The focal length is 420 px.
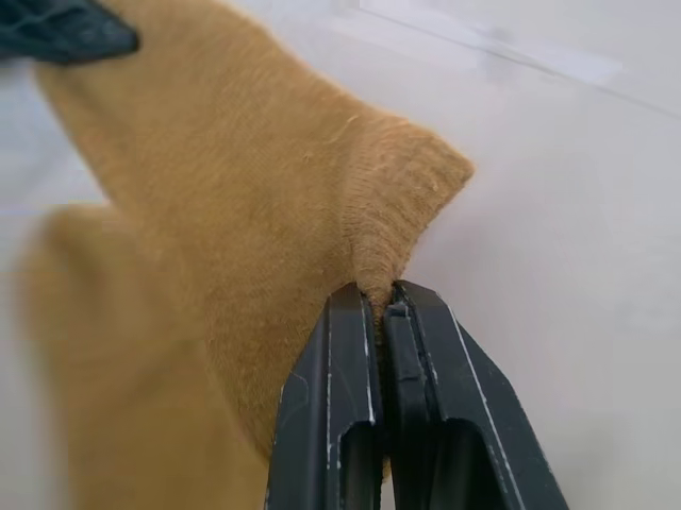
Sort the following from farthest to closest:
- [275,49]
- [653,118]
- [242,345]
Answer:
1. [653,118]
2. [275,49]
3. [242,345]

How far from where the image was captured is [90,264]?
166 millimetres

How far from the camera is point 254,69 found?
0.130m

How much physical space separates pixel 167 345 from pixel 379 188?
0.295 feet

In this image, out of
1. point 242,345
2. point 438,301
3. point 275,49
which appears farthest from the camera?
point 275,49

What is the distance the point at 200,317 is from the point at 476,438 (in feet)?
0.250

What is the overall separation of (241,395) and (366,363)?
0.152 feet

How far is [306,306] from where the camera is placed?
3.90 inches

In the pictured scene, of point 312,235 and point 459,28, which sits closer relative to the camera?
point 312,235

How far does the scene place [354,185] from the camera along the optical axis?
0.323 ft

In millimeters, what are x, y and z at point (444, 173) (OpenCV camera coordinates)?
(25, -19, 96)

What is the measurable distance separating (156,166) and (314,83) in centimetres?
5.6

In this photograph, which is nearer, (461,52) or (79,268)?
(79,268)

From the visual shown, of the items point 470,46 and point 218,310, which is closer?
point 218,310

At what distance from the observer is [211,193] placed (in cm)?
12.2

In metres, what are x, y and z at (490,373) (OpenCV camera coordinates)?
(0.024, 0.018, 0.063)

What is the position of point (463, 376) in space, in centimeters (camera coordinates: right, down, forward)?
(1.9, 1.8, 6.2)

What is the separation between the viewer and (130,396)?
13.2 centimetres

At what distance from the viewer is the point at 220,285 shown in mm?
109

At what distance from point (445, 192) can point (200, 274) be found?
0.067 m

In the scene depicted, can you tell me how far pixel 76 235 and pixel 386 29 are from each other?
22.9 cm

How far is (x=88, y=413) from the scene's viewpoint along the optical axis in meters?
0.135

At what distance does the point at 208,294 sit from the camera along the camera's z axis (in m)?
0.110
